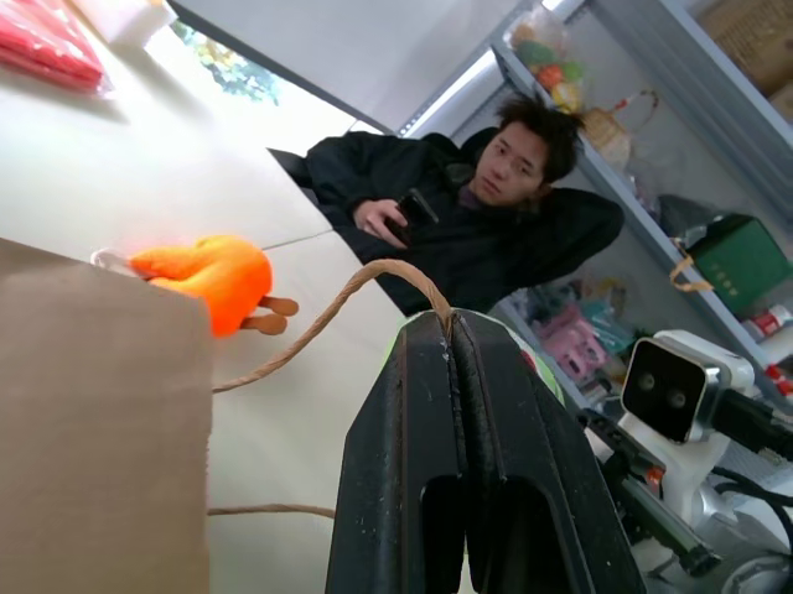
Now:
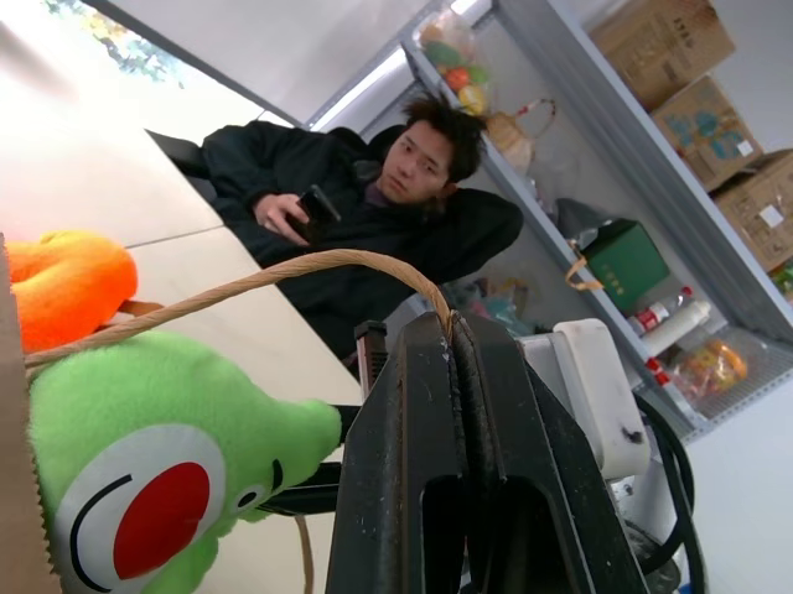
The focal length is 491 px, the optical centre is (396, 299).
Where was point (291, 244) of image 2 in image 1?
[390, 247]
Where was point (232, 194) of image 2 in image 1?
[334, 201]
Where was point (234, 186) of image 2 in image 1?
[336, 193]
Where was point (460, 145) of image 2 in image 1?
[555, 144]
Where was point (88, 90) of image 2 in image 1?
[217, 113]
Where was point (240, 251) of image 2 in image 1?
[348, 254]
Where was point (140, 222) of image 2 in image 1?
[265, 228]
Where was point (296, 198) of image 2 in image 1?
[394, 203]
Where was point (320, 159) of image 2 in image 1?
[414, 164]
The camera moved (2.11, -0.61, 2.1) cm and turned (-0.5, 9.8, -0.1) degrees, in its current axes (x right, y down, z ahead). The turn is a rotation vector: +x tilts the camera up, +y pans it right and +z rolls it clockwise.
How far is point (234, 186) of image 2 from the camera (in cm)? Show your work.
In image 1: (336, 193)
Lens distortion: small
With the camera's turn undone = (336, 193) rotated by (0.5, -9.8, 0.1) degrees = (248, 184)
Shift in x = 248 - 234 = 14 px
Pixels from centre = 248 - 396 = -148 px
Depth = (focal length * move right - pixels from centre * move ahead) / shift = (491 * 2.11 - (-148) * 2.1) / 14 = (1036.01 - (-310.8)) / 14 = 1346.81 / 14 = 96.2 cm
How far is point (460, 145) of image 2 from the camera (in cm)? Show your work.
In image 1: (555, 144)
Lens distortion: small
With the camera's turn undone = (555, 144) rotated by (0.5, -9.8, 0.1) degrees = (467, 146)
Shift in x = 467 - 460 = 7 px, too small to triangulate
Depth: about 108.4 cm
